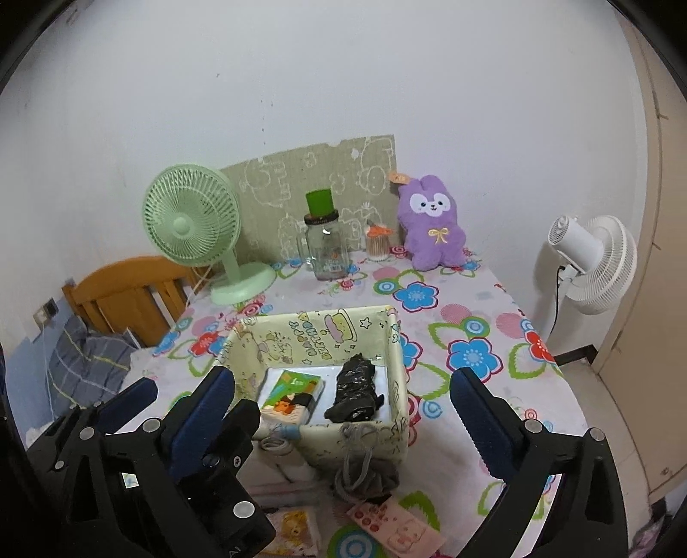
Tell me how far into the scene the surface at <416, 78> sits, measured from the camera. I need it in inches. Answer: Close to 17.3 in.
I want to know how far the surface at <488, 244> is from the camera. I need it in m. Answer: Approximately 0.653 m.
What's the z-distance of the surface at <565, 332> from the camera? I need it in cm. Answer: Estimated at 83.9 cm.
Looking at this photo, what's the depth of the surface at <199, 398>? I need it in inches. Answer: About 3.2 in from the camera.
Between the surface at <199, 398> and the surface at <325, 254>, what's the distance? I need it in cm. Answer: Looks like 46.8 cm.
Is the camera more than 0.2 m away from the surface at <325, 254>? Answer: Yes.
